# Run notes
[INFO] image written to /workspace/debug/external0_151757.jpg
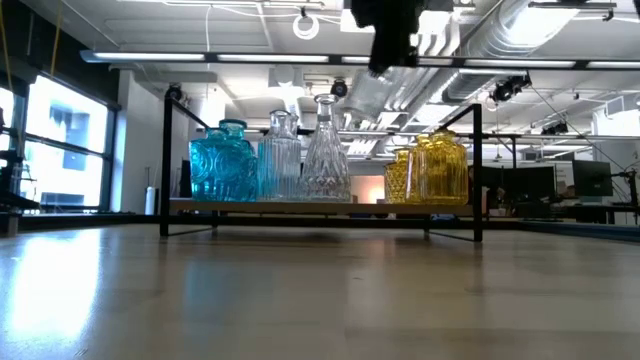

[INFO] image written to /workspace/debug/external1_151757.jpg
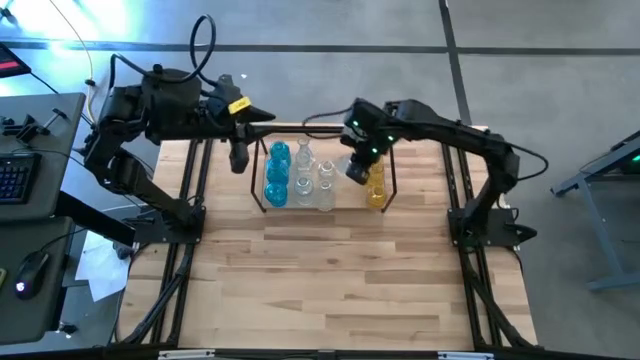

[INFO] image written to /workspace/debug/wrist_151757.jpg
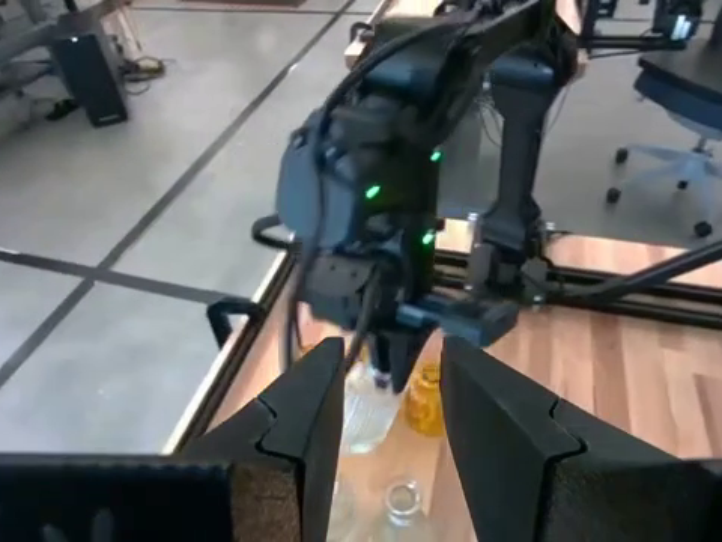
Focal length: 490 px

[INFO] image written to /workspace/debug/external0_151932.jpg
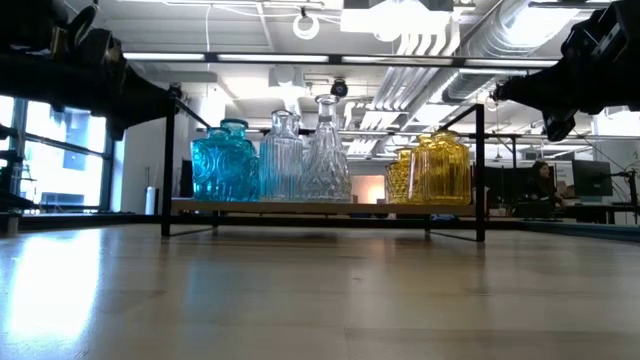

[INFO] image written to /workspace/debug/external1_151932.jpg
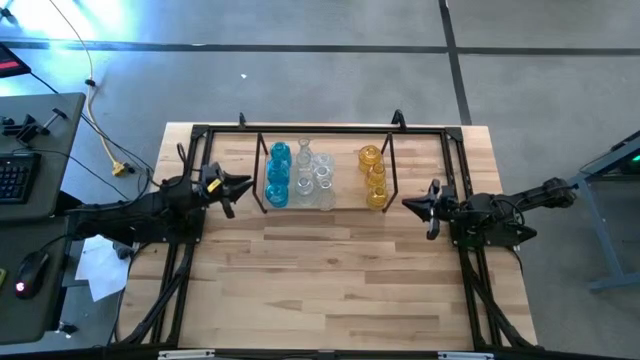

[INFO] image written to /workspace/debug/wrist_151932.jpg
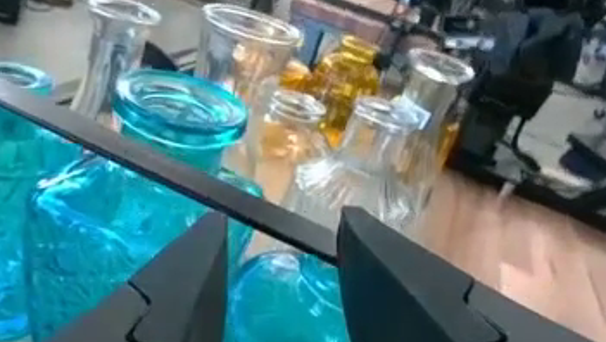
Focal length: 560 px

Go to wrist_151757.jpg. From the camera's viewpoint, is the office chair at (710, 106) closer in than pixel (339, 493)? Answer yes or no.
no

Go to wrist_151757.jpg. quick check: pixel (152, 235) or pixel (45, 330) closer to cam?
pixel (45, 330)

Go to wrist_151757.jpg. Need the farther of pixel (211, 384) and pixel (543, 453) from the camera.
pixel (211, 384)

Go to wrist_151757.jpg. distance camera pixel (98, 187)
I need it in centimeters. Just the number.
277

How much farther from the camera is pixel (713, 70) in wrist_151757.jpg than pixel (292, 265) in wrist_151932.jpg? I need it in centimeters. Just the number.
180

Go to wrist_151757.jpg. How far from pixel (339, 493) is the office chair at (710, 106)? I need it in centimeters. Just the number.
213

